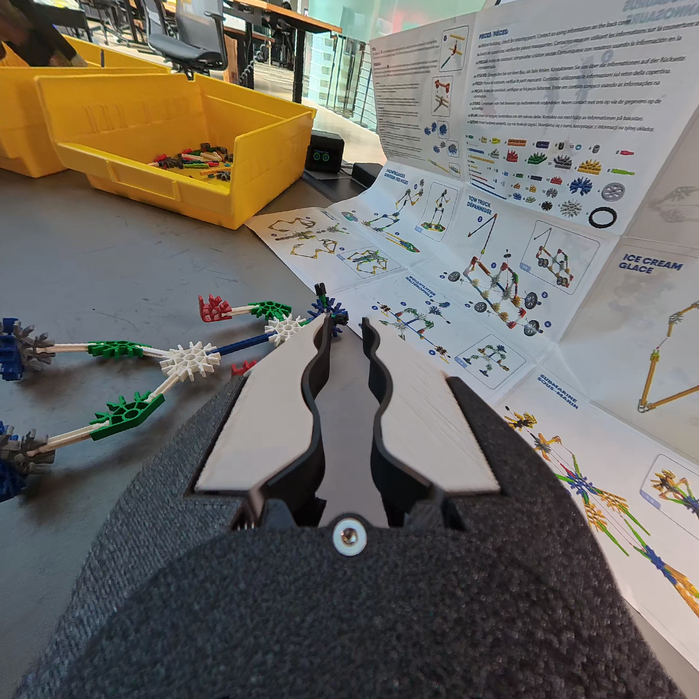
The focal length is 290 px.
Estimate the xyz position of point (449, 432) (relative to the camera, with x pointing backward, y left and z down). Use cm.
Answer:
(-7.7, -2.6, 2.2)

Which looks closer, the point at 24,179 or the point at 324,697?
the point at 324,697

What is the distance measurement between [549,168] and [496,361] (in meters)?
0.18

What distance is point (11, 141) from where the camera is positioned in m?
0.32

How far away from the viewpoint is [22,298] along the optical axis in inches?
9.07

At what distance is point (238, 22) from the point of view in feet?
9.86

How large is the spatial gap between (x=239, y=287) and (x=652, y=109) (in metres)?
0.34

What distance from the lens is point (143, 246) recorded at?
0.31m

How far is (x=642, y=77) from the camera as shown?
7.70 inches

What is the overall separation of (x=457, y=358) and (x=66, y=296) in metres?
0.34

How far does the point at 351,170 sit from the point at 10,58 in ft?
1.74

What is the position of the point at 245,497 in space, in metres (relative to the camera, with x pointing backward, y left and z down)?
(-0.062, 0.022, 0.032)

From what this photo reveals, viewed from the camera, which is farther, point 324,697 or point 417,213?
point 417,213

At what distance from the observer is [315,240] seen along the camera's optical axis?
388 millimetres

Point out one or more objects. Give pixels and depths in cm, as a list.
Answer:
- large folded instruction sheet (529, 189): 28.4 cm
- grey table (113, 245): 29.8 cm

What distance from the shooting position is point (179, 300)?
0.26 metres

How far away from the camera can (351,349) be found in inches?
10.50

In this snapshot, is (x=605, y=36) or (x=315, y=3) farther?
(x=315, y=3)
